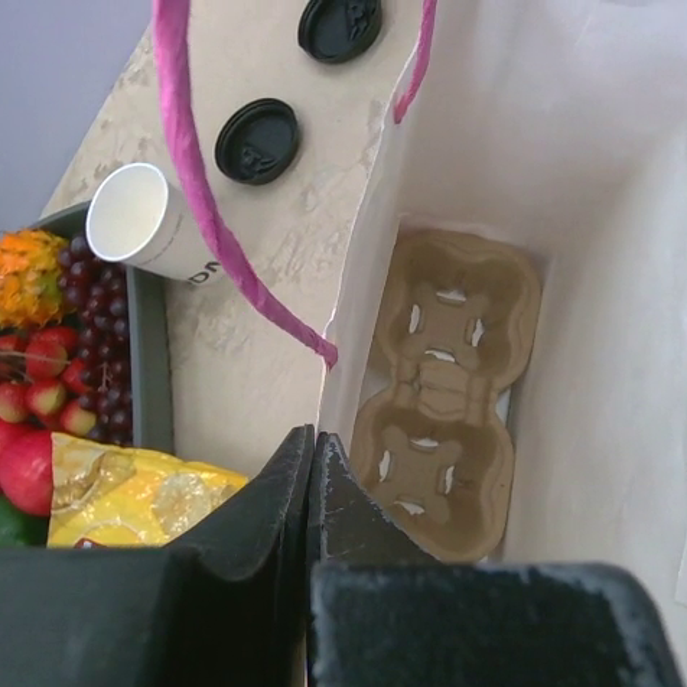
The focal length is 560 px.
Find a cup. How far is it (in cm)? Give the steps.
Pixel: (140, 224)
Endpoints: (112, 173), (166, 277)
Span in the image = sqrt((166 - 112)^2 + (277 - 173)^2) = 117 px
True span ≈ 9.8 cm
Distance from the camera = focal length * true span / span in the image = 560 * 9.8 / 117 = 46.9 cm
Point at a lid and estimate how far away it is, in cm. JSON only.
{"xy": [339, 29], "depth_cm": 54.6}
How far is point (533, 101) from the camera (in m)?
0.241
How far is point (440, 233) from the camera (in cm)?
32.1
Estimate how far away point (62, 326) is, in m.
0.582
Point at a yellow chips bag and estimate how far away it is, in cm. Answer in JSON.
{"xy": [117, 497], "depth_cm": 43.1}
